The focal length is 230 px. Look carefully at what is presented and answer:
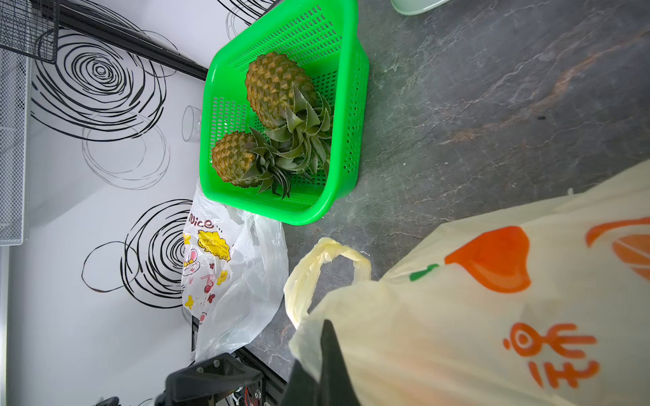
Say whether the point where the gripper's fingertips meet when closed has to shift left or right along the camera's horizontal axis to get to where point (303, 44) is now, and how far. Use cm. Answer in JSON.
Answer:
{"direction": "left", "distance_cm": 2.3}

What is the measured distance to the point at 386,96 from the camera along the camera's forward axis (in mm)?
301

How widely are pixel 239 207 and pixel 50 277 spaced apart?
0.549 meters

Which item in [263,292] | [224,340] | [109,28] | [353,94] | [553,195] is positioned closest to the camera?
[553,195]

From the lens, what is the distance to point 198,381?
0.226 meters

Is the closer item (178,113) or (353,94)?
(353,94)

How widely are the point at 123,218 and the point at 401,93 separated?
0.742m

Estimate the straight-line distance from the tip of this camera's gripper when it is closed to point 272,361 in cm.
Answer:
44.6

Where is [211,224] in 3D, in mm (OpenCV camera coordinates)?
(-263, 52, 557)

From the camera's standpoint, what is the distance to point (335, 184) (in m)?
0.237

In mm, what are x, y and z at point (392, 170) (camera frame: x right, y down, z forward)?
(95, -39, 293)

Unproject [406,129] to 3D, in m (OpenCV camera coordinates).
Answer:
(0.109, -0.084, 0.281)

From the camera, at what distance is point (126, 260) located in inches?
24.67

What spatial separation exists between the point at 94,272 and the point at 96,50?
53.7 centimetres

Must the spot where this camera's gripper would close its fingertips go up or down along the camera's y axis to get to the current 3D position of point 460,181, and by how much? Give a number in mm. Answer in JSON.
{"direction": "up", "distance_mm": 71}

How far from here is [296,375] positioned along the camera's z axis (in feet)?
0.215

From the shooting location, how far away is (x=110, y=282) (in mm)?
602

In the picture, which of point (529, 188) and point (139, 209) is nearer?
point (529, 188)

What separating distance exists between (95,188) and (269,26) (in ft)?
1.970

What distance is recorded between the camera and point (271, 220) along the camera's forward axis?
1.210 feet

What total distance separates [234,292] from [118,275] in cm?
38.9

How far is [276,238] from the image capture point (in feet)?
1.257

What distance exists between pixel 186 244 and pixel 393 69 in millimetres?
584

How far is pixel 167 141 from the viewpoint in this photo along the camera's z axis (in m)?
0.697

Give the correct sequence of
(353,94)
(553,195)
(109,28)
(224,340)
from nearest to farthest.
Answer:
1. (553,195)
2. (353,94)
3. (224,340)
4. (109,28)

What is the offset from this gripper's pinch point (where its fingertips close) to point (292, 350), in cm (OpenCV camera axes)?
(-1.2, 1.2, 0.7)
